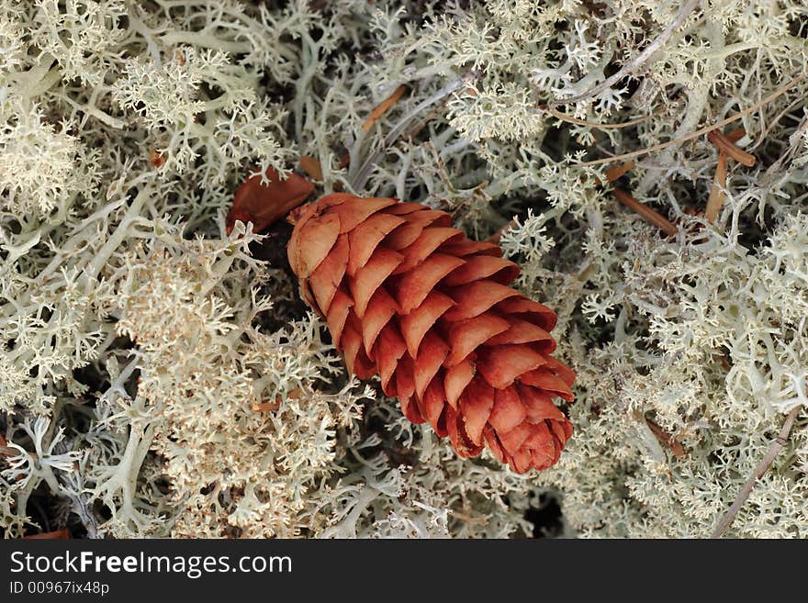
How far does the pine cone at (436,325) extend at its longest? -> 2 in
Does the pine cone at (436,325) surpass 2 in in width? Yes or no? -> No
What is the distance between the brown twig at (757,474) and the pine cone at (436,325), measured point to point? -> 2 in
